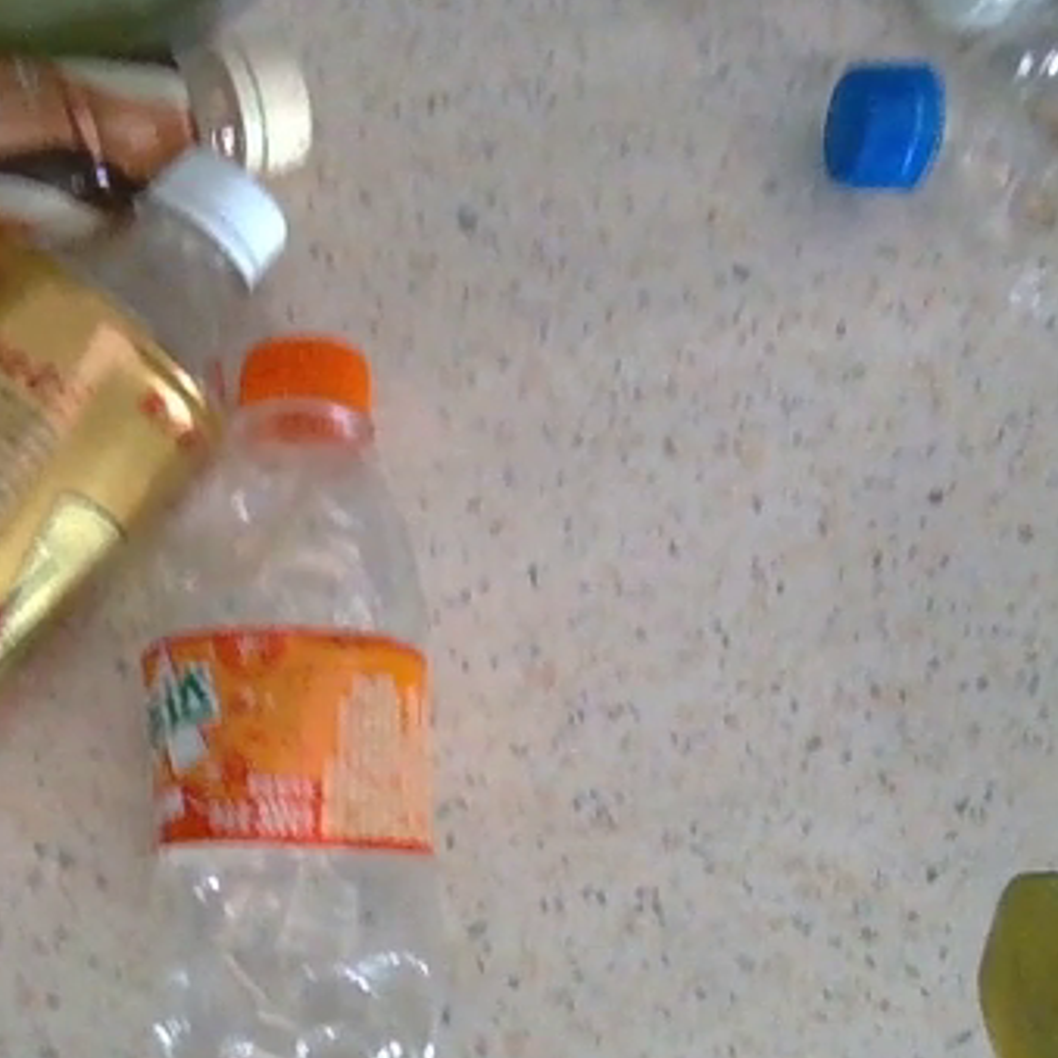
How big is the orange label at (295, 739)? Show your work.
Actual size ≈ 5.3 cm
Endpoints: (151, 739), (426, 739)
Size in pixels = 426 - 151 = 275 px
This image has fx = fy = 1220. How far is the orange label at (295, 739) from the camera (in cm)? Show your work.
Depth = focal length × actual size / size in pixels = 1220 × 5.3 / 275 = 23.5 cm
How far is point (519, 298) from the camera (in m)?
0.308
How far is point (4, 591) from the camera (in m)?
0.227
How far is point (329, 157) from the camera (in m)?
0.314
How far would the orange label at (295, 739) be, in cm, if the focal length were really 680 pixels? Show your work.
Depth = focal length × actual size / size in pixels = 680 × 5.3 / 275 = 13.1 cm
